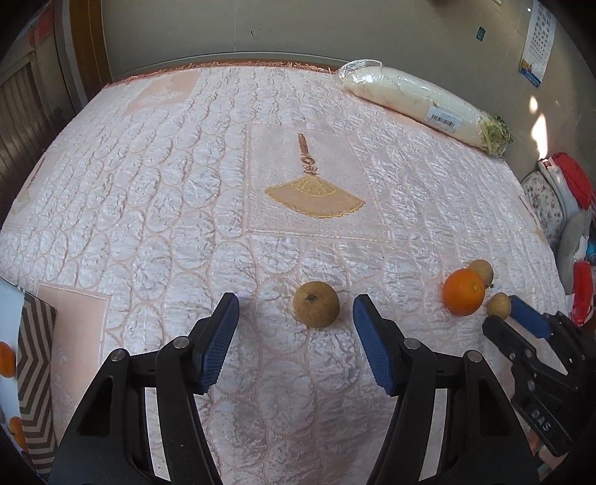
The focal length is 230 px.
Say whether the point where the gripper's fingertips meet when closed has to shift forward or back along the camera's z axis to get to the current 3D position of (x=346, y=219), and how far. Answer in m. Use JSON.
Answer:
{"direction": "forward", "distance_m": 0.035}

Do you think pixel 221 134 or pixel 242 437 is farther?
pixel 221 134

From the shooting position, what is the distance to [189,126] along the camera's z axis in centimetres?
20.4

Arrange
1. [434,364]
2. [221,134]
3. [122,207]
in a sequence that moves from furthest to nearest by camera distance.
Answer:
[221,134]
[122,207]
[434,364]

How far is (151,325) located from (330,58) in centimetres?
62.9

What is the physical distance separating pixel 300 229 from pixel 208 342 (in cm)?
9.9

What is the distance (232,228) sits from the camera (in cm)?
14.9

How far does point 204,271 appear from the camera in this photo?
13.2 centimetres

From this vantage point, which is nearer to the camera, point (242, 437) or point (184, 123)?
point (242, 437)

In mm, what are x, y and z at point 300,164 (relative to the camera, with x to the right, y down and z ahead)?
(5, -68, 190)

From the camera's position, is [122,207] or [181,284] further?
[122,207]

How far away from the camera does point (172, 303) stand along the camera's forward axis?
11.8 centimetres

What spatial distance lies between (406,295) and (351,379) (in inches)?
2.67

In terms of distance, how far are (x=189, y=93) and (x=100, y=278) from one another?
0.268 meters

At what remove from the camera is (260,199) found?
6.48 inches

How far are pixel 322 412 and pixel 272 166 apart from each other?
0.179 meters

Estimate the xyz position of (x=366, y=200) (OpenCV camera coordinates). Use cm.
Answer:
(5.8, -3.5, 17.8)

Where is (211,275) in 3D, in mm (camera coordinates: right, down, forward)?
(-50, 19, 131)

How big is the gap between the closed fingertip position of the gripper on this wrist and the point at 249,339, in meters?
0.033

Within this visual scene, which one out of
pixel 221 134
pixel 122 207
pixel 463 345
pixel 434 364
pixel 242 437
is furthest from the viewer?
pixel 221 134

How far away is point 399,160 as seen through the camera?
21.7 centimetres

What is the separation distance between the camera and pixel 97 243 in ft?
0.416

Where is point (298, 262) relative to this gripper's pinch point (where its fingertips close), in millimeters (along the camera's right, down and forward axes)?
(3, -23, 13)

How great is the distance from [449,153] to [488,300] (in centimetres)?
21.0

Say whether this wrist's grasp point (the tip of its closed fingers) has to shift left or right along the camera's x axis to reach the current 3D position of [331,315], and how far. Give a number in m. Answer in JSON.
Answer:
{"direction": "right", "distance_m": 0.019}

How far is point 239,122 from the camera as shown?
0.213 m

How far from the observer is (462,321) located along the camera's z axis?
13.3cm
